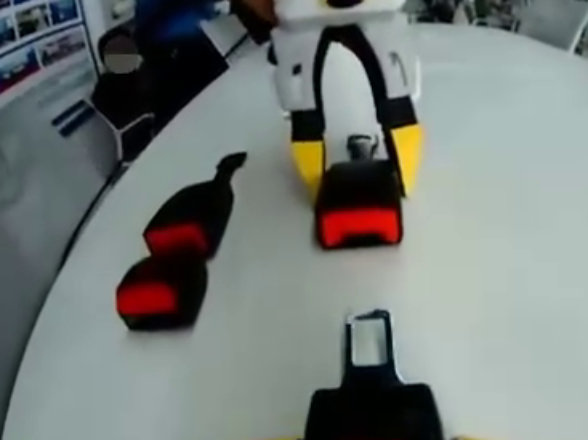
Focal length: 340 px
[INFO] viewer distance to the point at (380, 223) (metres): 0.184
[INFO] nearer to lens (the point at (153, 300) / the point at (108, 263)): point at (153, 300)
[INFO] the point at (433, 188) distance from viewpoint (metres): 0.235
